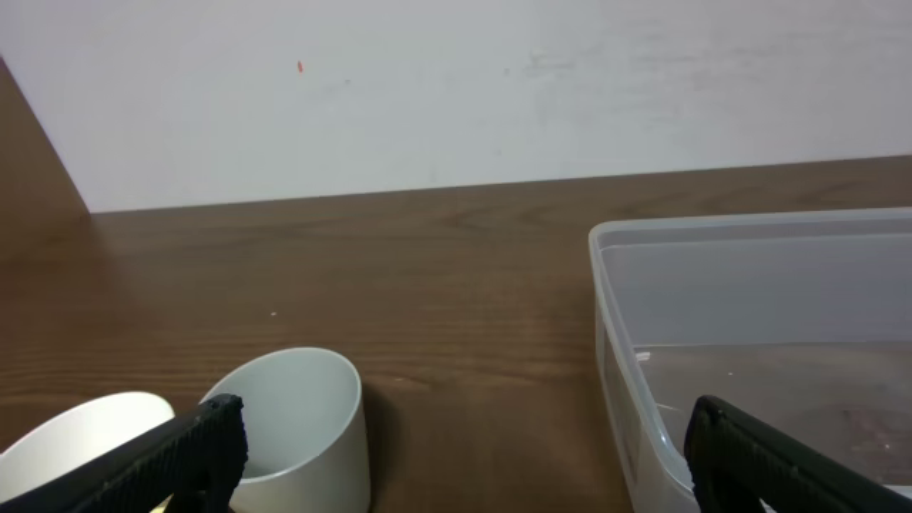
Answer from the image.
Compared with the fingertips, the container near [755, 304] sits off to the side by 20 centimeters right.
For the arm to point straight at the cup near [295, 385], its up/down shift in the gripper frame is 10 centimeters down.
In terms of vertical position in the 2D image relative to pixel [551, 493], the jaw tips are further up.
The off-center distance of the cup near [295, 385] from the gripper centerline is 9 centimeters left.
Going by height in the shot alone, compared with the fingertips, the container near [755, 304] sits higher.
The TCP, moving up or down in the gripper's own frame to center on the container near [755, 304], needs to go 9 centimeters down.
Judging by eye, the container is 31 centimeters from the camera.
